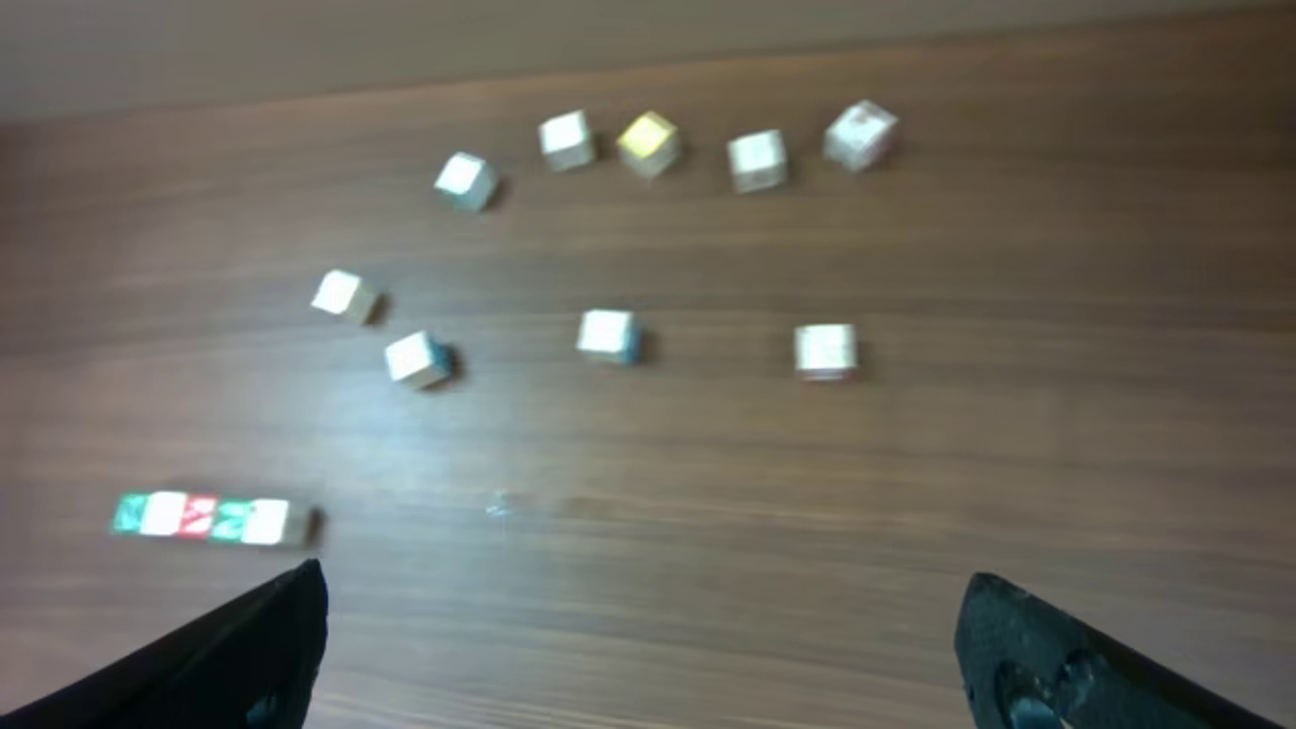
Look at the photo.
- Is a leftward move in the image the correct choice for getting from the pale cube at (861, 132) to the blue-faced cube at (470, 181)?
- yes
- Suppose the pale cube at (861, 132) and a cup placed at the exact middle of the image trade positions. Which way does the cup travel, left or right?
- right
